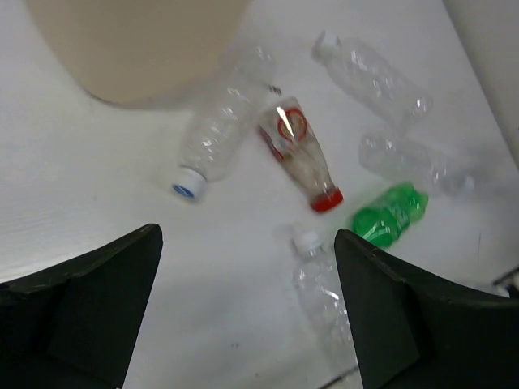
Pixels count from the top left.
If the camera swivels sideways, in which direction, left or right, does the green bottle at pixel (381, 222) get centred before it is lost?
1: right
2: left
1

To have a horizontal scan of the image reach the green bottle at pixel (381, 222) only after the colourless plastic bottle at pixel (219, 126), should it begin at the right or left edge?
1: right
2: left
2

